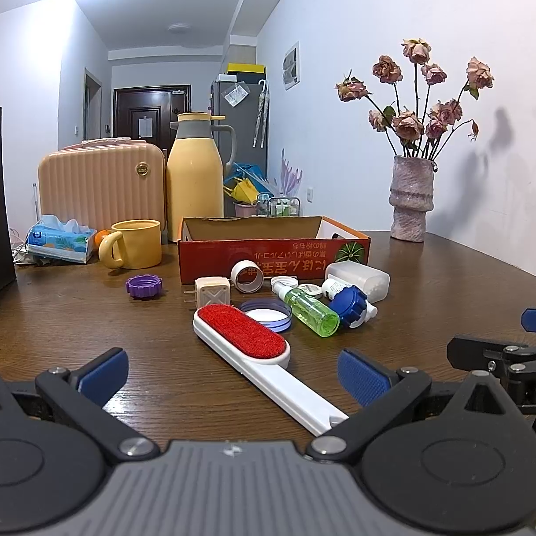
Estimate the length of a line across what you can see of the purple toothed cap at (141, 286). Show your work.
Physical size ≈ 5.3 cm
Endpoints: (126, 287), (162, 285)
Apparent size = √((162 − 126)² + (287 − 285)²) = 36 px
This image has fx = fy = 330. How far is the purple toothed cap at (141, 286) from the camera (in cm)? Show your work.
Distance = focal length × physical size ÷ apparent size = 330 × 5.3 ÷ 36 = 48.6 cm
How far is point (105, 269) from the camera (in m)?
0.593
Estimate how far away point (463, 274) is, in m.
0.577
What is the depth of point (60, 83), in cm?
233.2
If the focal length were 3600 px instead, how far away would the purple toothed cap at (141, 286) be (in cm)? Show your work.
Distance = focal length × physical size ÷ apparent size = 3600 × 5.3 ÷ 36 = 530.0 cm
